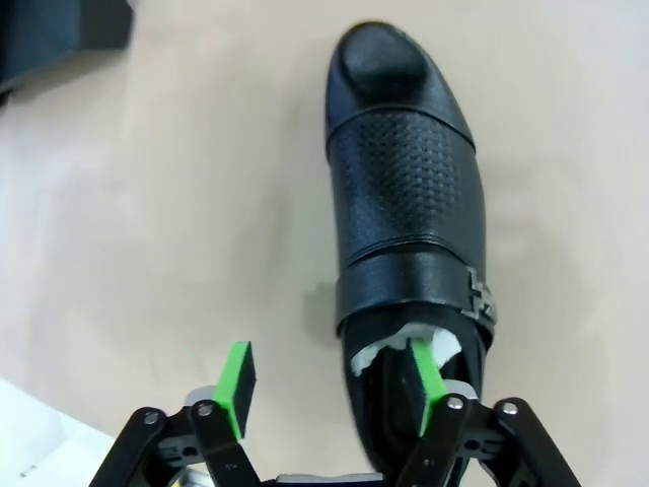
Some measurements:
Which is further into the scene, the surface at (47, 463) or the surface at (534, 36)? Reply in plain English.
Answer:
I think the surface at (47, 463).
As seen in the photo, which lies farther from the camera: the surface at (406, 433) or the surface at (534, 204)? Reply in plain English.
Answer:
The surface at (534, 204) is the farther one.
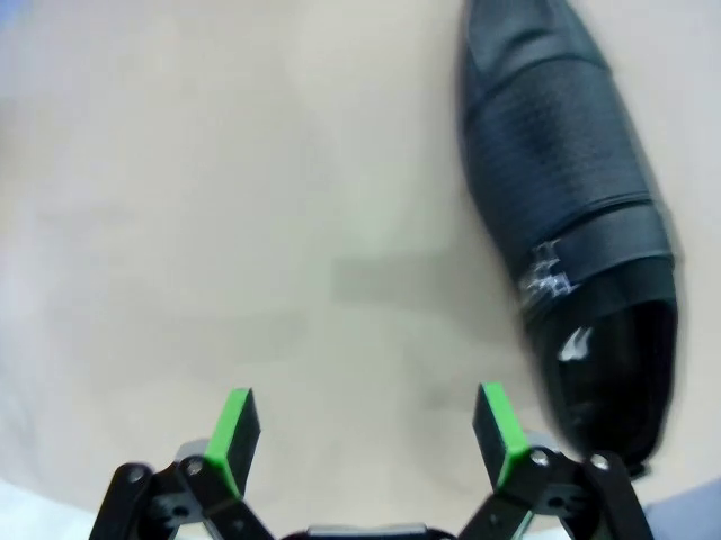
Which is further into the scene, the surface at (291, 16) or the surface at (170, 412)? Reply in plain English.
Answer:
I think the surface at (170, 412).
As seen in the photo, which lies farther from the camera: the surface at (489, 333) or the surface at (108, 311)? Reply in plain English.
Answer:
The surface at (108, 311) is the farther one.
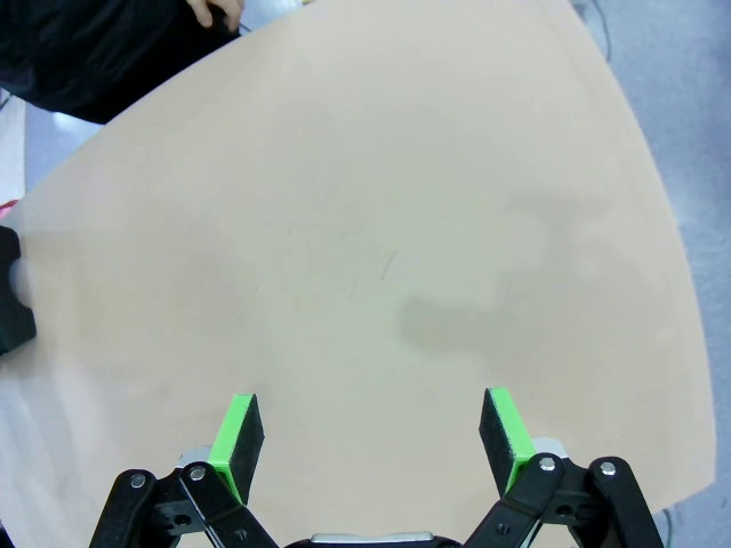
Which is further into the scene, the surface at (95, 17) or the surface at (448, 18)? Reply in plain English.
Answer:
I think the surface at (95, 17).
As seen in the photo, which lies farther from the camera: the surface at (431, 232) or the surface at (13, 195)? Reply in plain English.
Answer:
The surface at (13, 195) is the farther one.
